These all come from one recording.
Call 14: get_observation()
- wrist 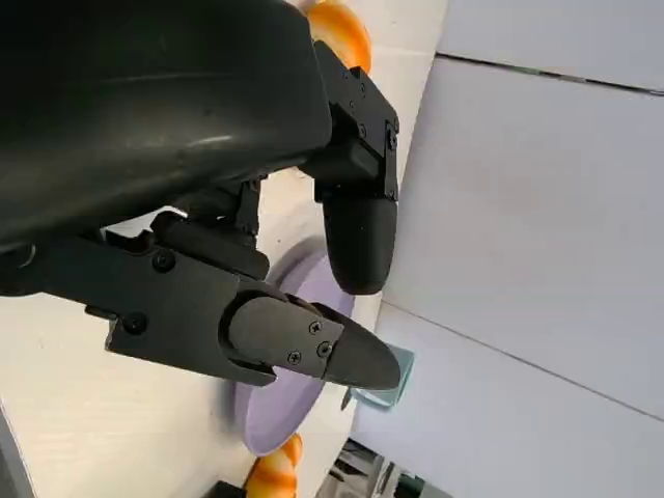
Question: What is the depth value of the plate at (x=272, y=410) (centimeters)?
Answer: The plate at (x=272, y=410) sits about 40.9 cm away.

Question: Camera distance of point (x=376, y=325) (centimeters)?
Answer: About 79.4 cm.

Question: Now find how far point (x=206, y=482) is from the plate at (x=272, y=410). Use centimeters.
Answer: approx 8.9 cm

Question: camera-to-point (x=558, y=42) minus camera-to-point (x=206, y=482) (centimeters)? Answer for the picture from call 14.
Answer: It's 15.5 cm deeper.

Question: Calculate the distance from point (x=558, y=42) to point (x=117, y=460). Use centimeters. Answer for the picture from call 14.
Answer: Straight line: 60.6 cm.

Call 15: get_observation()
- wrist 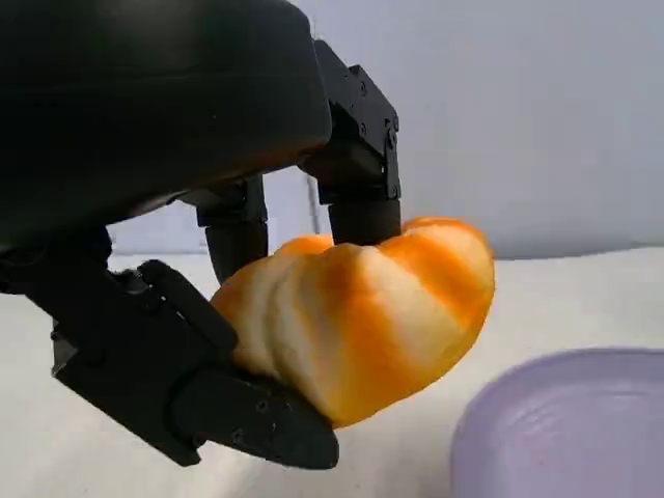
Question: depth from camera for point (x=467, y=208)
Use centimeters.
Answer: Estimated at 46.6 cm.

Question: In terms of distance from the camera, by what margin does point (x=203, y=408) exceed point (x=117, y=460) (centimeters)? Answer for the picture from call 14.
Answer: 7.2 cm farther.

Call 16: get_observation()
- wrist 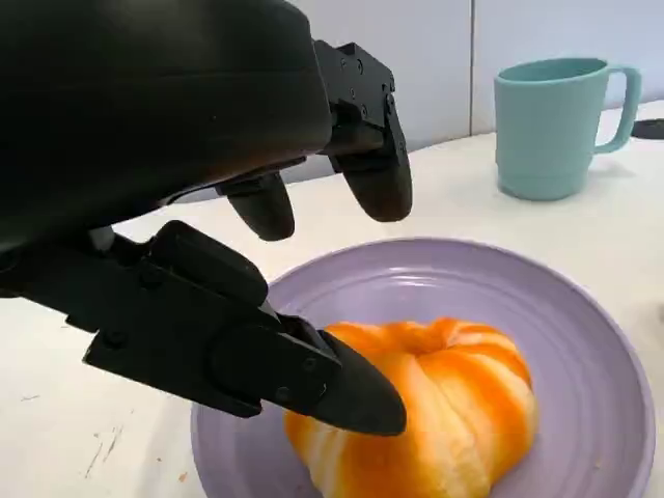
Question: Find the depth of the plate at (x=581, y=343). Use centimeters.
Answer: About 20.3 cm.

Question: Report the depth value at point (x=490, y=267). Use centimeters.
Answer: Around 25.5 cm.

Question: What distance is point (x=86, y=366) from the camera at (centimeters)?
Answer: I'd say 27.2 cm.

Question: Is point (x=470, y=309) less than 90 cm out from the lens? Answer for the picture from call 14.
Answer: yes

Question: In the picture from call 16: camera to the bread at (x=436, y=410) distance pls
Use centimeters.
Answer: Its depth is about 13.9 cm.

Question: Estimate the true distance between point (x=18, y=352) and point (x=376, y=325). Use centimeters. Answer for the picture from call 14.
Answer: Straight line: 67.7 cm.

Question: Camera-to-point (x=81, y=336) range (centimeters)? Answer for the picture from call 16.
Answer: Looks like 30.0 cm.

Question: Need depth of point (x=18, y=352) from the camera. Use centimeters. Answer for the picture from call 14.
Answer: I'd estimate 15.5 cm.

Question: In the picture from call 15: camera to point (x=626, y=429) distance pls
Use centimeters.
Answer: That's 20.8 cm.

